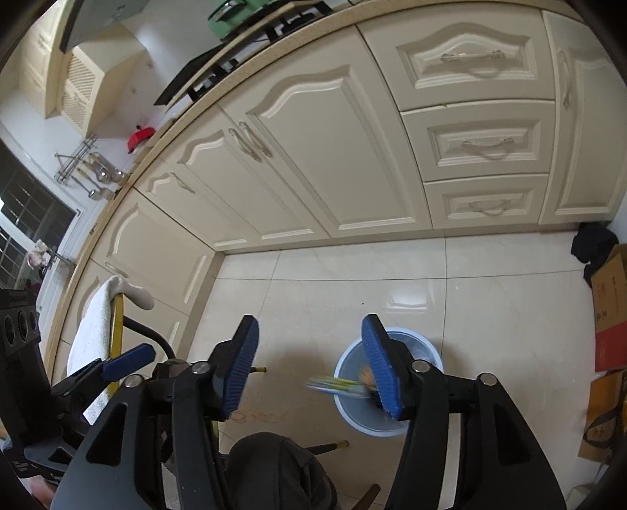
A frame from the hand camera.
The point at (160, 186) is at a depth of 37.2 inches.
As the crow flies, the point at (327, 237) to the point at (214, 328) is 31.5 inches.
Of the point at (473, 283) and the point at (232, 269), the more remote from the camera is the point at (232, 269).
The estimated depth of the point at (450, 266) from the camera is 29.7 inches.
The z-distance from the camera to the point at (266, 250) is 51.8 inches.
The estimated depth of the point at (327, 237) from the camera is 40.3 inches.
